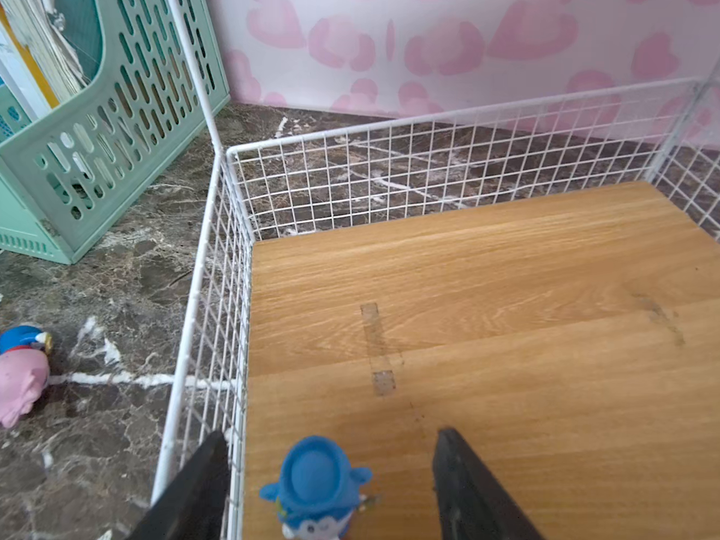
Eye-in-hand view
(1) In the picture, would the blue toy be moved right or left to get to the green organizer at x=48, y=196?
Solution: left
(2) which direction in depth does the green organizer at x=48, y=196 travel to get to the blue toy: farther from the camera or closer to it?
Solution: closer
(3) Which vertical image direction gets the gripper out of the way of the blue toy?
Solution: up
